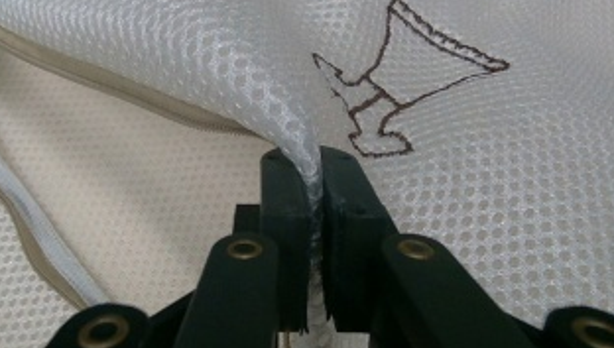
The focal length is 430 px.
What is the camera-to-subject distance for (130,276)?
0.519 feet

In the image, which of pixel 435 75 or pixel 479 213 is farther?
pixel 435 75

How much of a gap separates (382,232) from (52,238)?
0.137 meters

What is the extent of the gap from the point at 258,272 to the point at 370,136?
0.119 meters

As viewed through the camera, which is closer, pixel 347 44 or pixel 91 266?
pixel 91 266

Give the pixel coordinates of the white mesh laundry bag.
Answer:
(489, 244)

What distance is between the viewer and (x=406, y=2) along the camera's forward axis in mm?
213

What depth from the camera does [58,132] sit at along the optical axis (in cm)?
17.5

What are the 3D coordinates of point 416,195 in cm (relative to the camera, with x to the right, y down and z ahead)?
(3.9, 0.8, 16.1)

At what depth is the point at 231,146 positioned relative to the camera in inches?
6.80

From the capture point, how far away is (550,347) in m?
0.065

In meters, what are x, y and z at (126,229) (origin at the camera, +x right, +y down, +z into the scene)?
(-0.071, 0.022, 0.164)

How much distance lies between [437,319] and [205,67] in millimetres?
81

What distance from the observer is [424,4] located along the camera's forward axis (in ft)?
0.707

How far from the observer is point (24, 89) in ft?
0.587

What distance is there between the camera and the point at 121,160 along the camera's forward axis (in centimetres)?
17.2

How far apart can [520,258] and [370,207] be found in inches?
3.23
